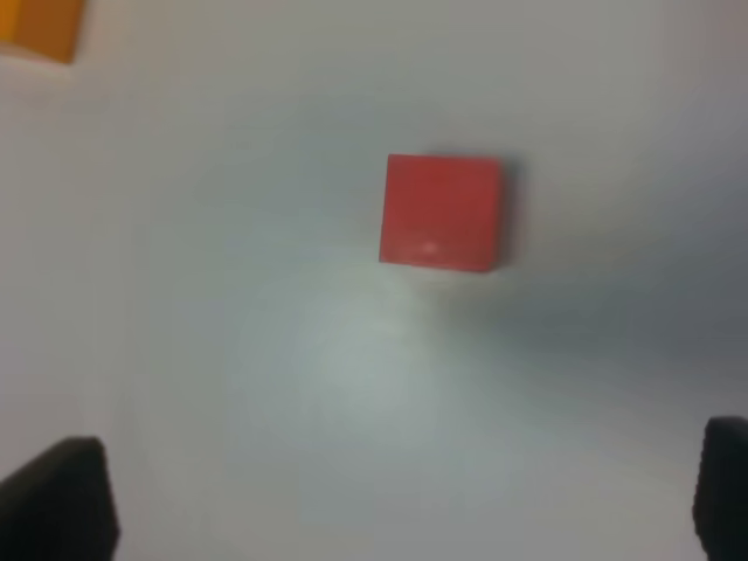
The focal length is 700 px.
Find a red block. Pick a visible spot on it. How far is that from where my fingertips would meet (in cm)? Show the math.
Where the fingertips would meet: pixel (398, 465), depth ≈ 12.0 cm
Red block: pixel (442, 201), depth ≈ 24.7 cm
Forward = object depth − fingertip depth = 24.7 − 12.0 = 12.7 cm
Right of the fingertips ≈ 2.0 cm
Down from the fingertips ≈ -6.0 cm
Straight-line distance = √(forward² + right² + down²) = √(12.7² + 2.0² + (-6.0)²) = 14.2 cm
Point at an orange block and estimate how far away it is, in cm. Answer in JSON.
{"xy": [42, 28], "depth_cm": 30.5}
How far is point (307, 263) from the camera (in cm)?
30.0
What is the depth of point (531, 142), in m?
0.280
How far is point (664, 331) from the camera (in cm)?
26.7
